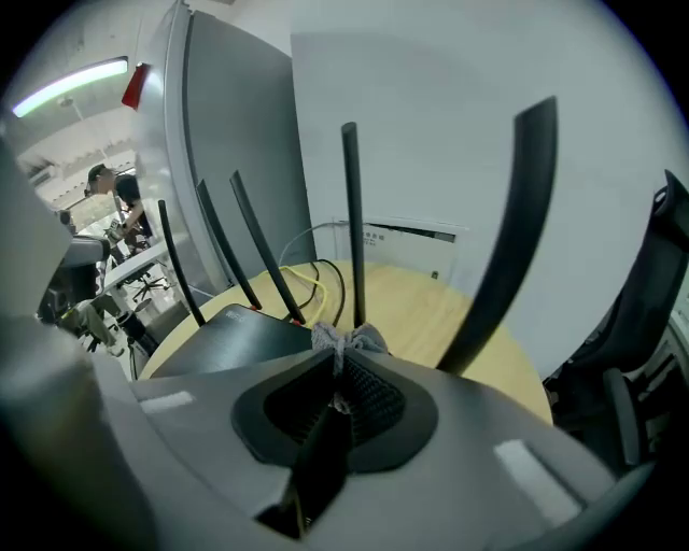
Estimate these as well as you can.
How much further away from here is the surface at (418, 180) than the small grey cloth near (347, 340)? Reply in plain English. -> Something like 159 millimeters.
In terms of distance from the camera, by what margin does the surface at (436, 287) exceed the surface at (259, 340)? Reply in plain English. -> by 122 millimeters
How far is the surface at (271, 186) from me, looking through this camera? Reply in plain English. -> Estimated at 472 millimeters.
Which of the surface at (234, 149) or the surface at (243, 355) is the shorter distance from the camera? Reply in plain English. -> Should be the surface at (243, 355).
How far away does the surface at (472, 254) sit from the point where this was shot? Reply in plain English. -> It's about 280 millimeters away.
